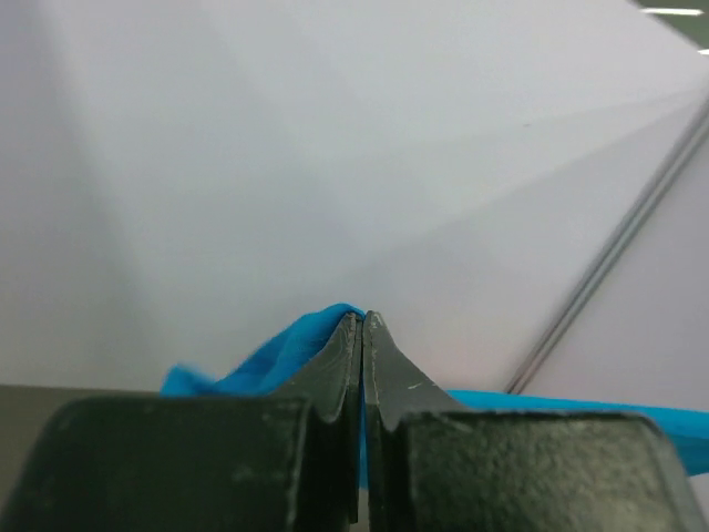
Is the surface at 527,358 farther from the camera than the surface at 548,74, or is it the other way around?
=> The surface at 527,358 is further away.
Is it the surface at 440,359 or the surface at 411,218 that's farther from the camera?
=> The surface at 440,359 sits farther back.
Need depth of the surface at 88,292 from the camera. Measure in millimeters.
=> The depth is 702 mm.
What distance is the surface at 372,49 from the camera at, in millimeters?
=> About 625 mm from the camera.
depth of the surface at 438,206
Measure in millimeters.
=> The camera is 807 mm from the surface at 438,206.
